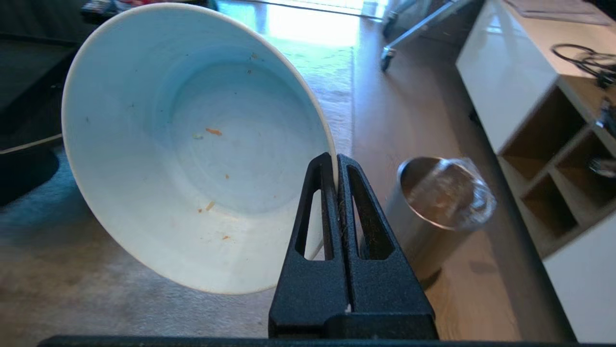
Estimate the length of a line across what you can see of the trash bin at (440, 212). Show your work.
Real size ≈ 21.4 cm
Endpoints: (408, 160), (460, 244)
Apparent size = √((460 − 408)² + (244 − 160)²) = 99 px
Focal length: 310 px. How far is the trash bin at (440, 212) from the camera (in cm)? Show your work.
Distance = focal length × real size ÷ apparent size = 310 × 21.4 ÷ 99 = 67.0 cm
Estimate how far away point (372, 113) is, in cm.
128.2
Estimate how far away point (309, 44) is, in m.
1.59
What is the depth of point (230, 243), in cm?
17.2
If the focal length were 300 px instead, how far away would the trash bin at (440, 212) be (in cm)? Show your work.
Distance = focal length × real size ÷ apparent size = 300 × 21.4 ÷ 99 = 64.8 cm
